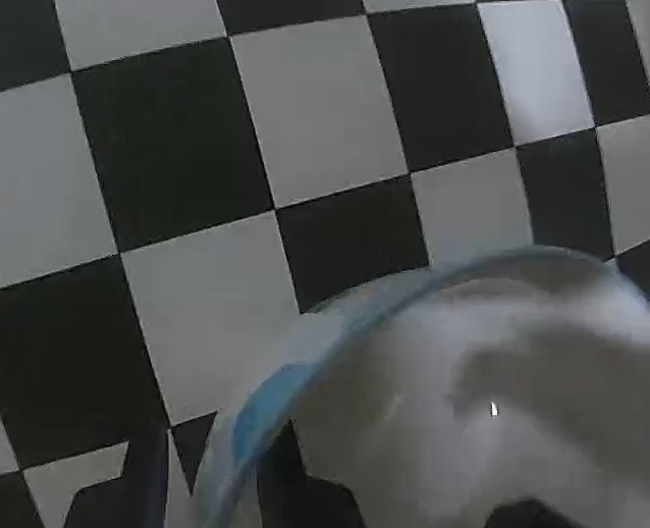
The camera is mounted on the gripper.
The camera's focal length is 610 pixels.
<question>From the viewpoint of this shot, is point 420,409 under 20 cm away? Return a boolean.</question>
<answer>true</answer>
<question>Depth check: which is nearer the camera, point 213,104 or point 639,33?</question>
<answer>point 213,104</answer>
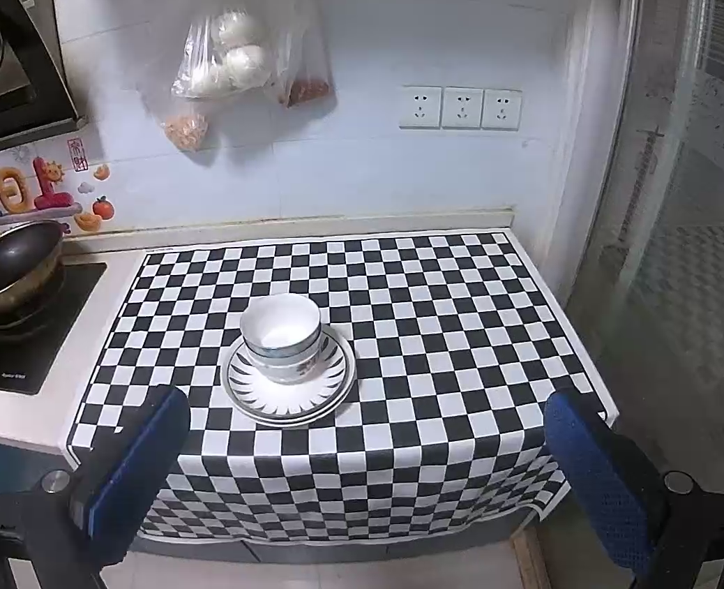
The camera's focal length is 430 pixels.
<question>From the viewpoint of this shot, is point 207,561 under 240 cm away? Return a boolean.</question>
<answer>true</answer>
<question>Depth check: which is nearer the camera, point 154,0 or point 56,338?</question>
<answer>point 154,0</answer>
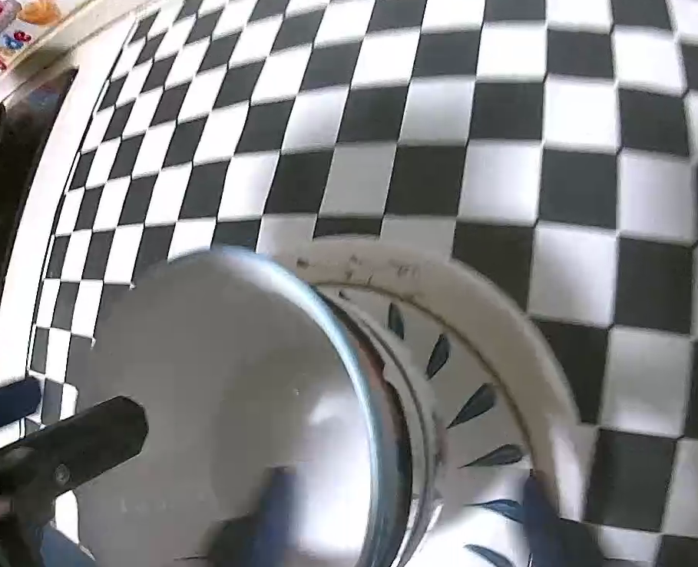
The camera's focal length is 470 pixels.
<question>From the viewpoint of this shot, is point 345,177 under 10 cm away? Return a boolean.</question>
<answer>false</answer>
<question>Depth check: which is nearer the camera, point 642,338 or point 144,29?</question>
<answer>point 642,338</answer>
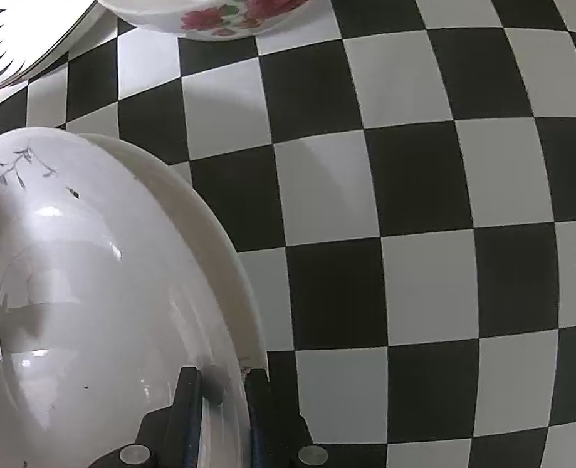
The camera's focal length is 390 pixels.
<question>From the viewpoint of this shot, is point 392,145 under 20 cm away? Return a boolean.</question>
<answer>true</answer>
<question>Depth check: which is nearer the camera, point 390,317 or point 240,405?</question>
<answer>point 240,405</answer>
